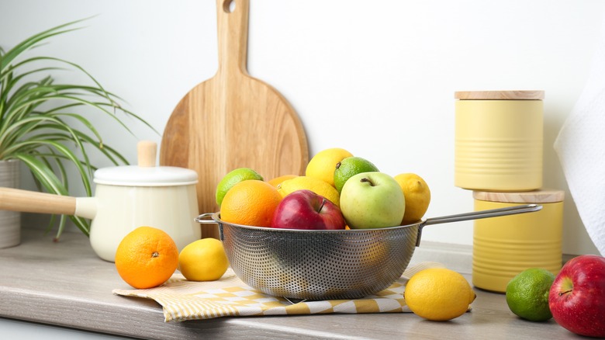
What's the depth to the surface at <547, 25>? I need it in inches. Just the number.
54.2
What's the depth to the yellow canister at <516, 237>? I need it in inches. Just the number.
51.4
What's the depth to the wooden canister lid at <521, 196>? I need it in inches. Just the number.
50.9
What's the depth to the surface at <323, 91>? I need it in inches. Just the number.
60.5
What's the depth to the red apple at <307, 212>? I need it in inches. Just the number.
45.3
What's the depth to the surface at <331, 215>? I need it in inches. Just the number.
45.8
